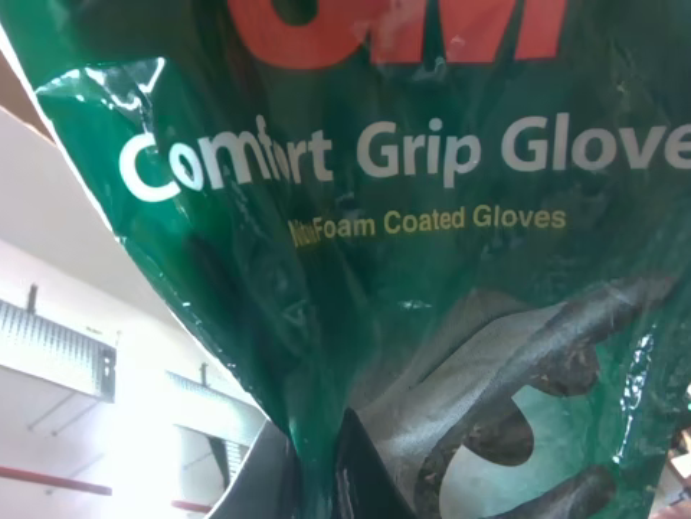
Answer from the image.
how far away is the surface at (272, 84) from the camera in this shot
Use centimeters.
7.5 centimeters
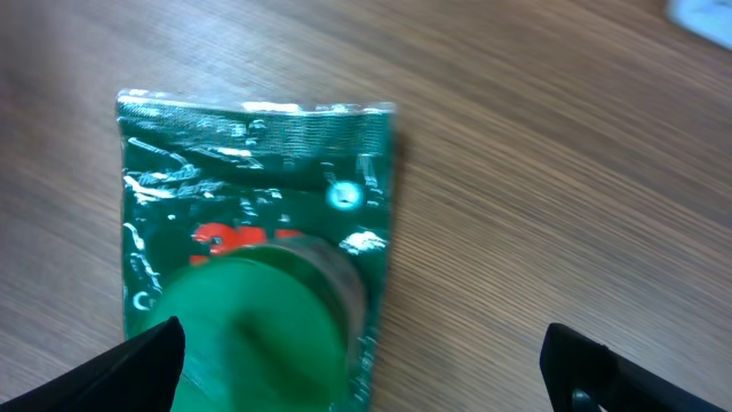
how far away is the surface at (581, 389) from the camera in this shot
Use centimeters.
7.9 centimeters
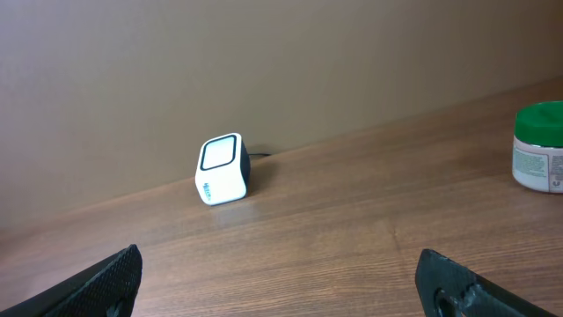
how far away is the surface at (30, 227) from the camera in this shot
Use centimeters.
73.5 centimeters
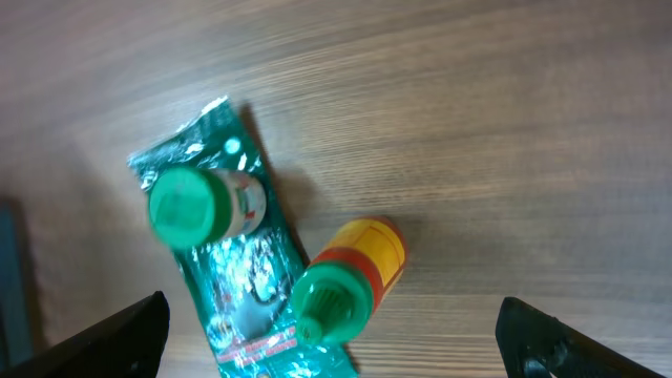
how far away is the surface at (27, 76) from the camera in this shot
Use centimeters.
43.1 centimeters
